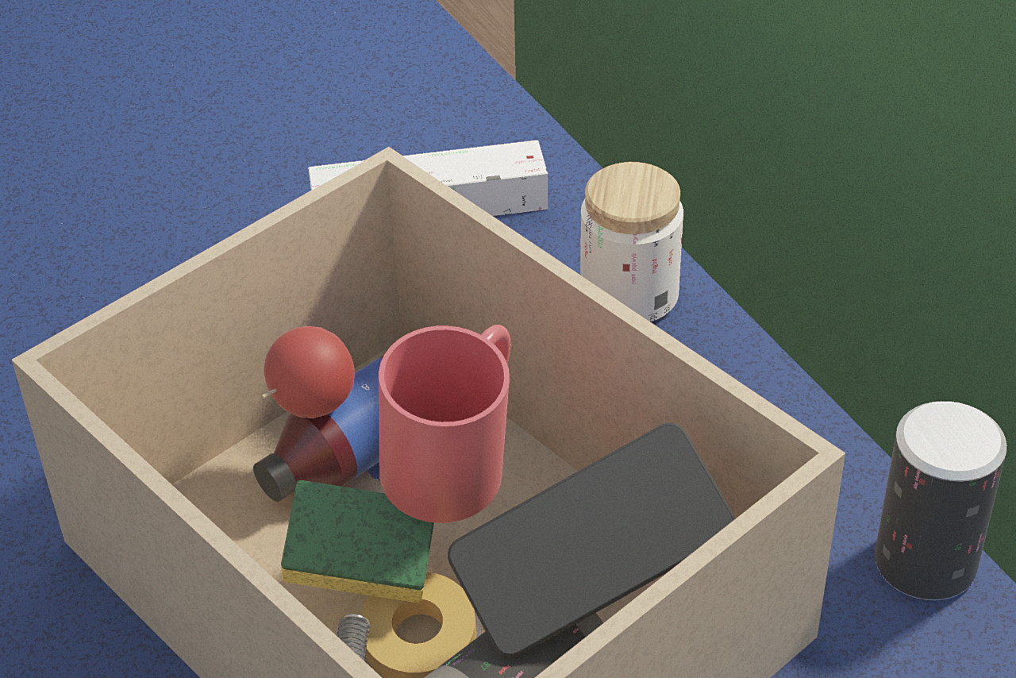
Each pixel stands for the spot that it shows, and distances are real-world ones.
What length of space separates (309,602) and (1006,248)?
751 mm

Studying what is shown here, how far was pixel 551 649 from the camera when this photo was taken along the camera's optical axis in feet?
3.485

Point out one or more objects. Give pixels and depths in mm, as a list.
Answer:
- sponge (355, 543): 1120 mm
- phone (589, 539): 1057 mm

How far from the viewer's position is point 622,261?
1.314m

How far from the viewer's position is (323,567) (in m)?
1.112

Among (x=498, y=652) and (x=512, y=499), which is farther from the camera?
(x=512, y=499)

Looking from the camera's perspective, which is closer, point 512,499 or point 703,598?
point 703,598

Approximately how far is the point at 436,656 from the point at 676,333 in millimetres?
354

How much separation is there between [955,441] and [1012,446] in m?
0.632

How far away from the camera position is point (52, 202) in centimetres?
148.5

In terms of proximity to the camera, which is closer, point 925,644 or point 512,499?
point 925,644

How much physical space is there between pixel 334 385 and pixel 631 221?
255mm

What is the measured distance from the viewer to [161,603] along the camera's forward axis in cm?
112.2

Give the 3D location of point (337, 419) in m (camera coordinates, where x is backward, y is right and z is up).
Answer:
(-1.213, -0.113, -0.054)

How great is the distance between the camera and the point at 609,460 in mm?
1066

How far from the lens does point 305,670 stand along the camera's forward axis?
97.9cm

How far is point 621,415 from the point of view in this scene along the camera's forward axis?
1.174m

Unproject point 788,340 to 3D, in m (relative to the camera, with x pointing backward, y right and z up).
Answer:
(-2.008, 0.309, -0.001)
